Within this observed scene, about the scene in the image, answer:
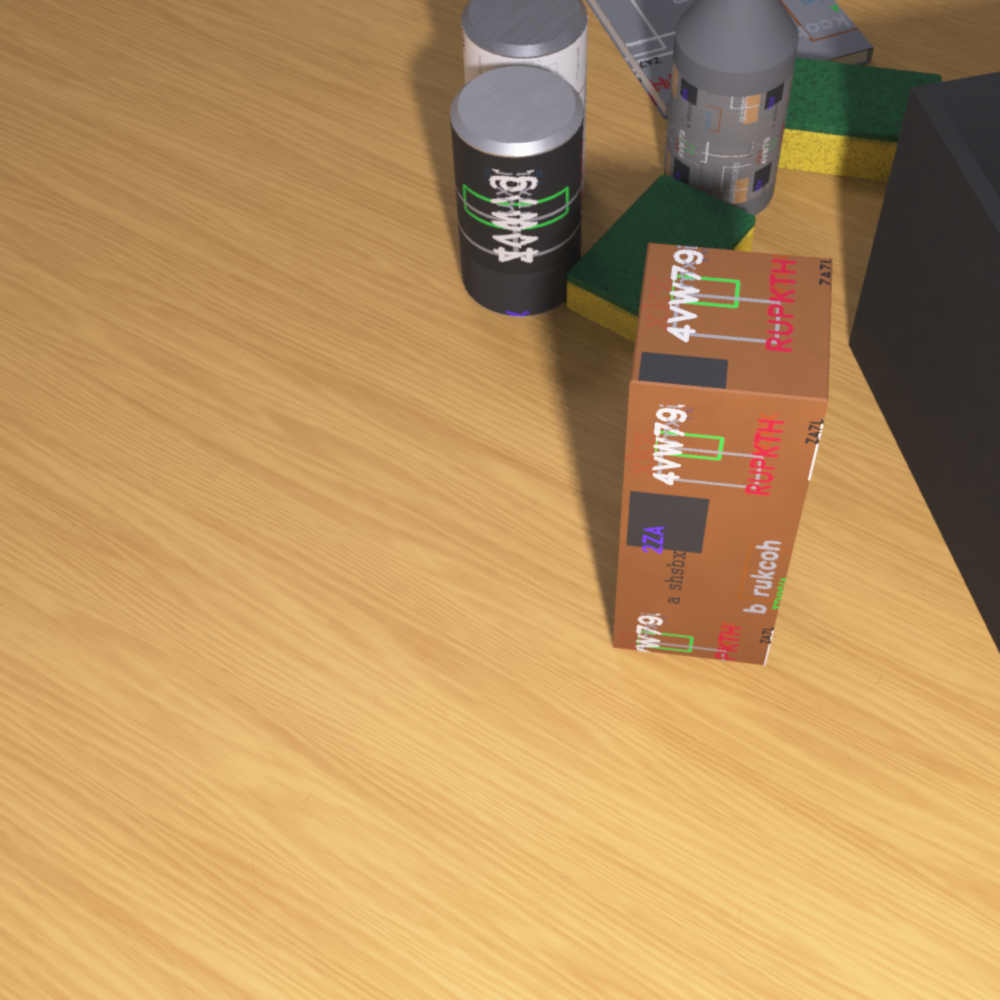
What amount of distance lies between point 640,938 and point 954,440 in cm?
26.7

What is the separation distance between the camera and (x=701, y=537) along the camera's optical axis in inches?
23.45

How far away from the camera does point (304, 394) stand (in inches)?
30.48

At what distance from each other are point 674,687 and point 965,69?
1.564 ft

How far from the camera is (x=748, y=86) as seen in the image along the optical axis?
0.76 meters

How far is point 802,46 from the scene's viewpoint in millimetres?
909

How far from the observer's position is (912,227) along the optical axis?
672 millimetres

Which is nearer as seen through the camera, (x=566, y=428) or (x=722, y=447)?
(x=722, y=447)

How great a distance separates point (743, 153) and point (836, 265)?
0.08m

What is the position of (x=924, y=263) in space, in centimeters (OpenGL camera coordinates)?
(19.3, 10.8, -66.7)

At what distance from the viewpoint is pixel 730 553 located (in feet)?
1.97

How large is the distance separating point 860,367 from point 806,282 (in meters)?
0.24

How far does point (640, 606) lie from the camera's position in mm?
646

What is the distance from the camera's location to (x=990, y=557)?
661 mm

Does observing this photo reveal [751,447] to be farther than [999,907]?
No

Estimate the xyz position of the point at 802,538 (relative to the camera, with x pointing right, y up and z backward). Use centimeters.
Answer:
(14.7, -1.9, -71.2)
